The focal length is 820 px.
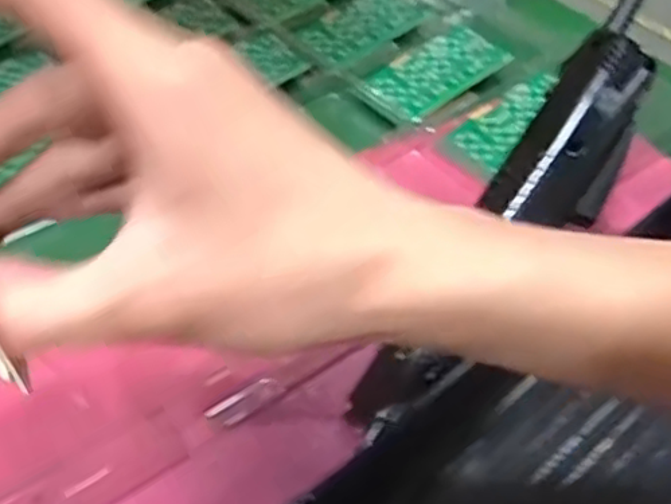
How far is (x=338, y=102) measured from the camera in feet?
1.620

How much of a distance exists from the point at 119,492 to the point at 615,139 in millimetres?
245

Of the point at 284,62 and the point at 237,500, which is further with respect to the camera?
the point at 284,62

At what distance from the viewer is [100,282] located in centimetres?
19.1

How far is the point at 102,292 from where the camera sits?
0.191 m

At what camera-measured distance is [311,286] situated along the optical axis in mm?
200

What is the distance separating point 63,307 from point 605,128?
24.2 centimetres

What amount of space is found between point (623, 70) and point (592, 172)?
0.046 m

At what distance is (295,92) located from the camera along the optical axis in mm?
504

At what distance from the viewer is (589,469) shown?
327mm

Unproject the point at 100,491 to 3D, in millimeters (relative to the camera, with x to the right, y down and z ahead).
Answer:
(-88, 90, 306)

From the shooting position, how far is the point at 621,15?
36.3 cm

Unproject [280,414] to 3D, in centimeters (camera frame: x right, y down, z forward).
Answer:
(-2.3, 6.7, 33.6)

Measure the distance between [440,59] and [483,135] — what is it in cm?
7.7

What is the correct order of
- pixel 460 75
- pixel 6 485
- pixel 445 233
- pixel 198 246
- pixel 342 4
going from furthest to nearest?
1. pixel 342 4
2. pixel 460 75
3. pixel 6 485
4. pixel 445 233
5. pixel 198 246

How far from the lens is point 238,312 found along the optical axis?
19.7cm

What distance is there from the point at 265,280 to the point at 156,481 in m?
0.146

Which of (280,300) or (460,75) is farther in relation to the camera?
(460,75)

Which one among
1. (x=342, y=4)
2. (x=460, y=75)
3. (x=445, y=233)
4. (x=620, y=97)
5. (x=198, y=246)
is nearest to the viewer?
(x=198, y=246)

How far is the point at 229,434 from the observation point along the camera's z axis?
327 mm

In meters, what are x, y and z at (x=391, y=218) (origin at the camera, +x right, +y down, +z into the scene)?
(0.015, -0.009, 0.213)

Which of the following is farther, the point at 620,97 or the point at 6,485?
the point at 620,97
